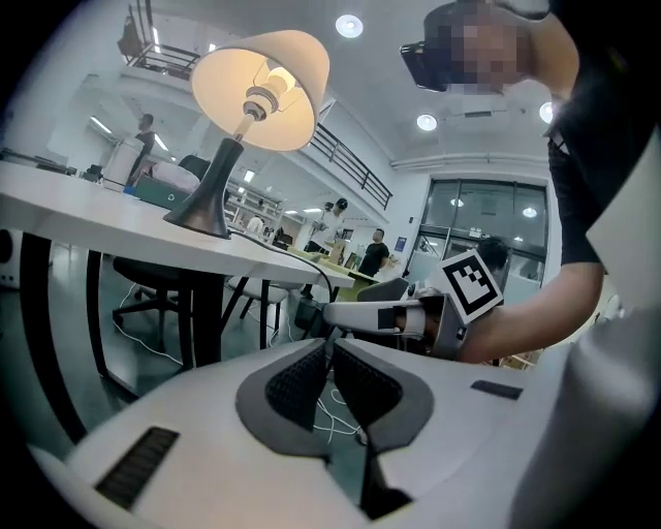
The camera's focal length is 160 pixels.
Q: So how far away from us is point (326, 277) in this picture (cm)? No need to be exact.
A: ~19 cm
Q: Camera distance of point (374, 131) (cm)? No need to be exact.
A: ~378 cm
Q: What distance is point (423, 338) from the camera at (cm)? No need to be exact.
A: ~14 cm
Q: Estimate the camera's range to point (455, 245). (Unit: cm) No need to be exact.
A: ~346 cm
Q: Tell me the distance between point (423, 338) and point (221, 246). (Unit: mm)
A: ~216 mm
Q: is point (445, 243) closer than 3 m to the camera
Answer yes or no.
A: No
